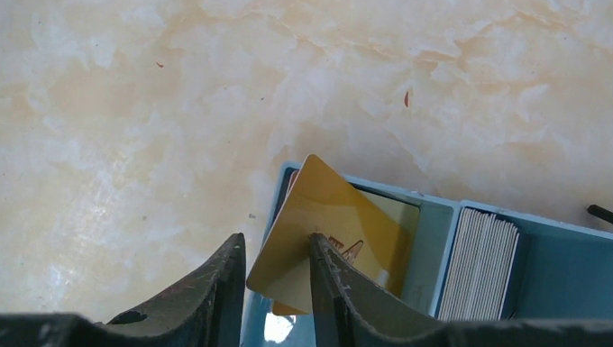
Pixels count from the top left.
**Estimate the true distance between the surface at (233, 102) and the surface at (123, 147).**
0.071 metres

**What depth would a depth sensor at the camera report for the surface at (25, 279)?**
0.221 metres

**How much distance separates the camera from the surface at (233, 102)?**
0.232 metres

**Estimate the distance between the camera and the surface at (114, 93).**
0.230 metres

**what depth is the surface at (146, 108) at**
0.230 metres

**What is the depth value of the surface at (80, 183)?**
0.226 metres

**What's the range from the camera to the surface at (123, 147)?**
0.228 metres

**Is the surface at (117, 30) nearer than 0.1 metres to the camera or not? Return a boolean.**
false

